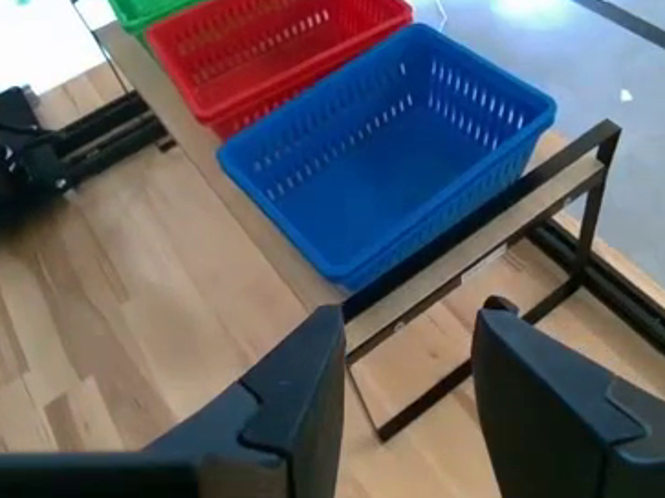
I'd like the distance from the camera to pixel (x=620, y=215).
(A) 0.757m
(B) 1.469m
B
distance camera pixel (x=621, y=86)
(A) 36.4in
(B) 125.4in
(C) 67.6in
C
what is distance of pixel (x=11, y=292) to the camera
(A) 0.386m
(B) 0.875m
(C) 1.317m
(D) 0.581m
D
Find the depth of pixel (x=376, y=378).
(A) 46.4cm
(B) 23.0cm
A
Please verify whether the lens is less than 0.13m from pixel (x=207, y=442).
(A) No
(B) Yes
B
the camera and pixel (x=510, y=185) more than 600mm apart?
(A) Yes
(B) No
B
